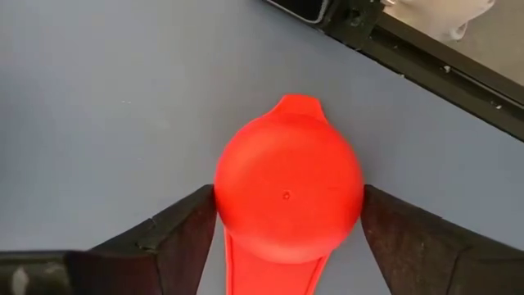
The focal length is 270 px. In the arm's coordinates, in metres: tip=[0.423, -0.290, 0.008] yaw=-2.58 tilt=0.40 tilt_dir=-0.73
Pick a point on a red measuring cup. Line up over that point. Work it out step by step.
Red measuring cup: at (288, 195)
Spot straight below the gripper: (288, 196)
Offset right in the picture ≈ 0.001 m
Offset up in the picture ≈ 0.003 m
Picture right, in the arm's axes = (cos(yaw), sin(yaw)) = (cos(-2.58), sin(-2.58)) = (-0.846, -0.533)
Picture up, in the arm's axes = (-sin(yaw), cos(yaw)) = (0.533, -0.846)
Move = offset right * picture right + offset up * picture up = 0.001 * (-0.846, -0.533) + 0.003 * (0.533, -0.846) = (0.001, -0.003) m
New position = tip + move = (0.423, -0.290) + (0.001, -0.003) = (0.424, -0.293) m
Distance to move = sqrt(0.001^2 + (-0.003)^2) = 0.003 m
Already lined up (within 0.02 m)? 0.003 < 0.02, so yes
